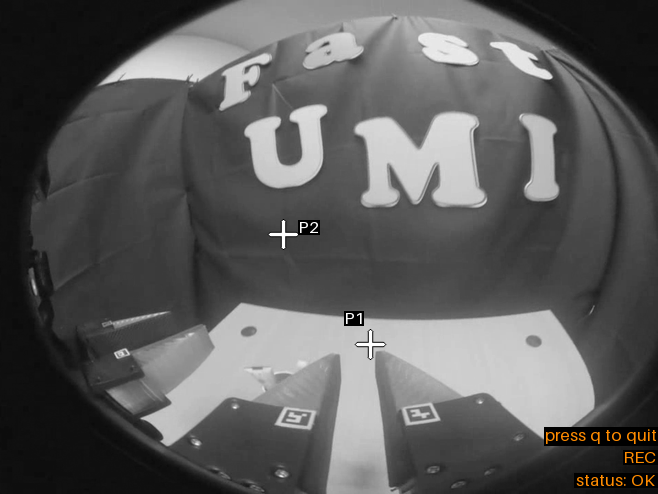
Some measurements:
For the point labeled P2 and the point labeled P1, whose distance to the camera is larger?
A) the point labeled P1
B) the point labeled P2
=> B
